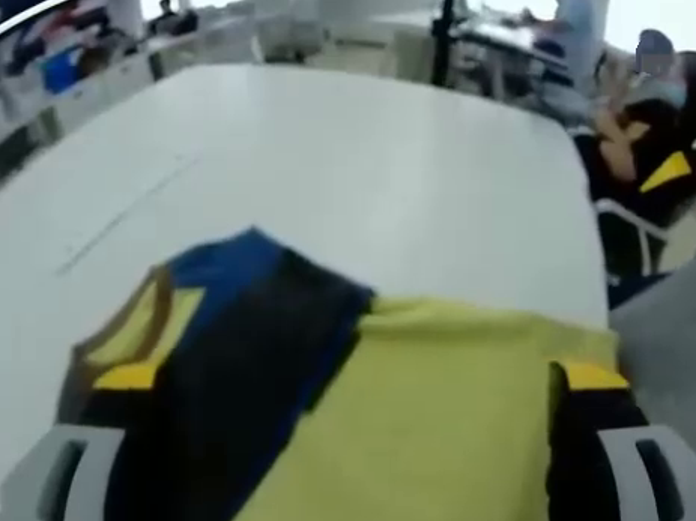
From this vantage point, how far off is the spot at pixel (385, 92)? Depth: 59.8 centimeters.
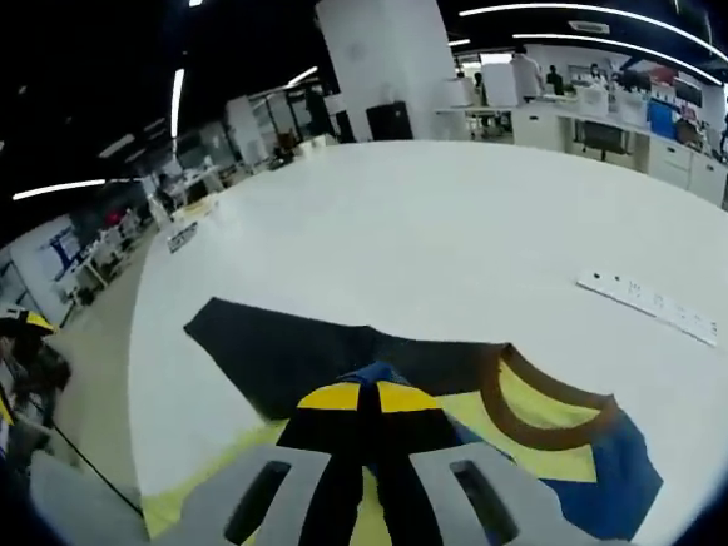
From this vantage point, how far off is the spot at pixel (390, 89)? Depth: 222.6 centimeters.
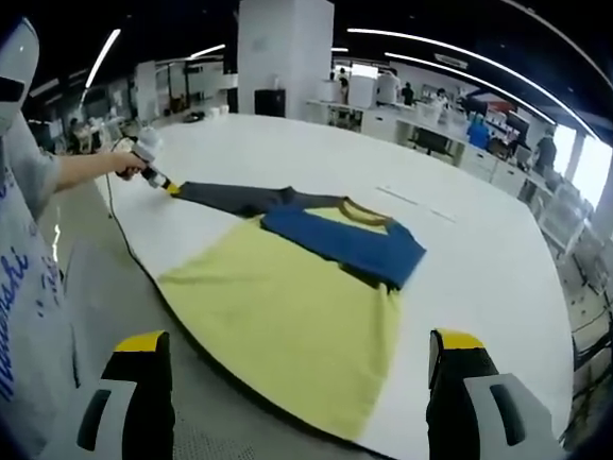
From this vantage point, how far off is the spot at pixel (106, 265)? Depth: 32.5 centimeters.
